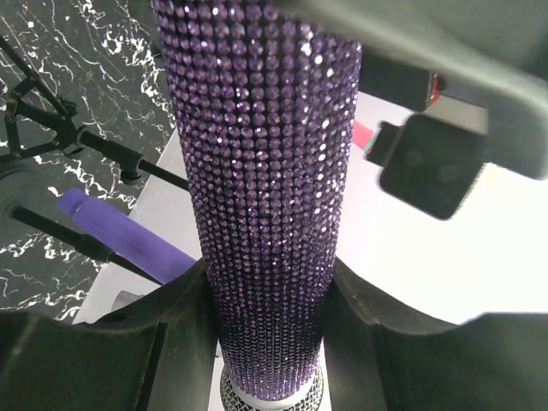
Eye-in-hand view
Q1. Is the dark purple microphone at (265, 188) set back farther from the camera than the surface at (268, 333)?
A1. No.

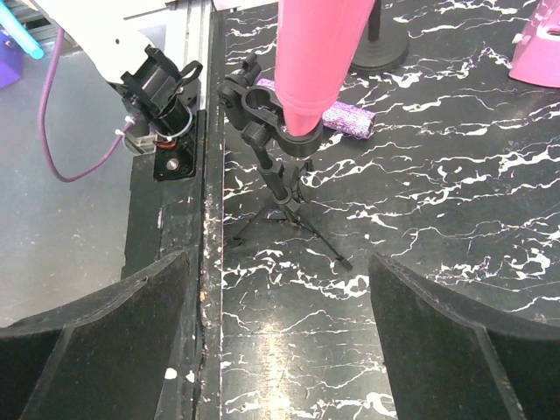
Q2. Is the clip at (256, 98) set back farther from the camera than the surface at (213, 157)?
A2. No.

